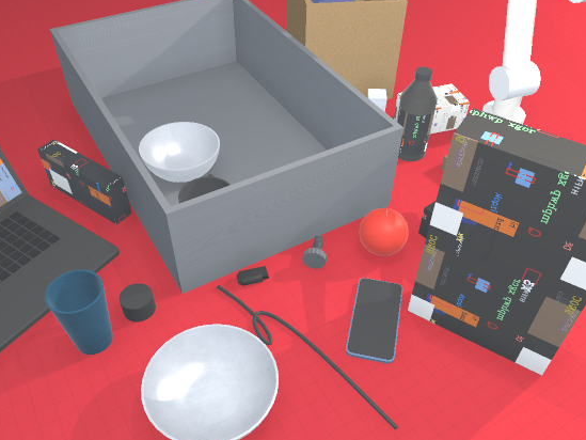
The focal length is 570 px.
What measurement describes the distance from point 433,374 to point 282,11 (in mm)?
1145

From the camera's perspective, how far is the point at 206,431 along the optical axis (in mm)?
717

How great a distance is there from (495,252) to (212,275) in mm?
423

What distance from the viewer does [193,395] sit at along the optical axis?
0.754 m

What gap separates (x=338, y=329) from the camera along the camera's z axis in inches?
32.96

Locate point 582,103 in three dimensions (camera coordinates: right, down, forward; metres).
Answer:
(0.648, -0.262, 1.280)

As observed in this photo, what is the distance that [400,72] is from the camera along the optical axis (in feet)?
4.475

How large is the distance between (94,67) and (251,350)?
75.1 cm

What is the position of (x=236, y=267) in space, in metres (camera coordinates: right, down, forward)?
(-0.090, 0.076, 0.910)

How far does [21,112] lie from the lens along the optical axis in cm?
122.2

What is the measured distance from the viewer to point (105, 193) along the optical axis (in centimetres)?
94.1

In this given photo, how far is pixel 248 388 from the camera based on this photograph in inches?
29.99

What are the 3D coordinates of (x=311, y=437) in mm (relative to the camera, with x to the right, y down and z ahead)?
(23, 276, 719)

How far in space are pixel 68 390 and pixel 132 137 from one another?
0.561 metres

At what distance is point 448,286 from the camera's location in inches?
30.77

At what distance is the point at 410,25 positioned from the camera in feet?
5.048

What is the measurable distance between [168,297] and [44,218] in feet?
0.922

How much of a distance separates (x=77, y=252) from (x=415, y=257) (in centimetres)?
55.0
